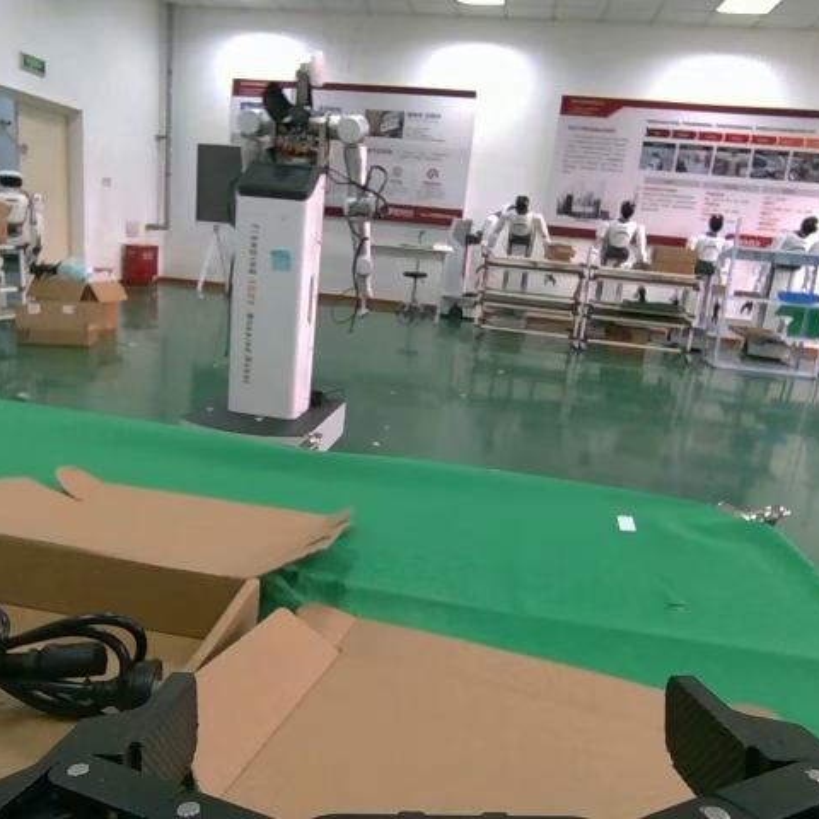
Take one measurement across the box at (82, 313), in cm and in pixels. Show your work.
Actual size ≈ 69.9 cm
Endpoints: (20, 308), (119, 316)
Size in the image = sqrt((119 - 20)^2 + (316 - 308)^2) = 99 px
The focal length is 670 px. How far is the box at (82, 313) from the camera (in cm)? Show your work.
Distance from the camera = focal length * actual size / size in the image = 670 * 69.9 / 99 = 473.1 cm
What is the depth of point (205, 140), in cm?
685.3
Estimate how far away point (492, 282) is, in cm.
616.1
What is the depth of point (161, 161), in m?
7.096
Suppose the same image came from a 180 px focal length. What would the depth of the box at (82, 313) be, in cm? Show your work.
Distance from the camera = focal length * actual size / size in the image = 180 * 69.9 / 99 = 127.1 cm
